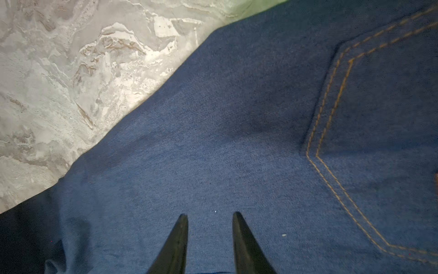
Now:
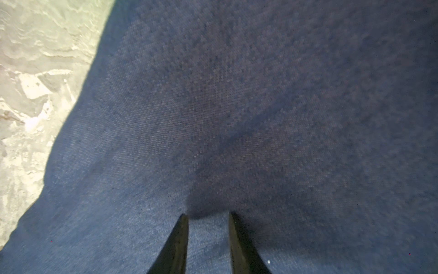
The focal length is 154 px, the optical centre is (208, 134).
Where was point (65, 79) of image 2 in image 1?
[195, 27]
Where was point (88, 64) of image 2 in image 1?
[220, 20]
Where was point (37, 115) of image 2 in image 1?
[159, 50]
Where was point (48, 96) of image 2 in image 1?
[175, 37]
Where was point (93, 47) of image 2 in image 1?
[229, 8]
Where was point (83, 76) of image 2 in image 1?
[213, 28]
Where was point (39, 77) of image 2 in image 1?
[172, 21]
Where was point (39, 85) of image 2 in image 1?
[170, 28]
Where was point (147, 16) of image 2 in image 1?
out of view
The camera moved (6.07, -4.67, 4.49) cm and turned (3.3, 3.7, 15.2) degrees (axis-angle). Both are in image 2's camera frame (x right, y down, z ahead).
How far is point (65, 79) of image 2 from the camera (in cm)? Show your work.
Match in image 1: (195, 27)
Lens distortion: small, but non-square pixels can throw off triangulation
Estimated depth ≈ 11.8 cm
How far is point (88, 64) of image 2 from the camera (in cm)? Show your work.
Match in image 1: (220, 20)
Lens distortion: small, but non-square pixels can throw off triangulation
Estimated depth ≈ 10.9 cm
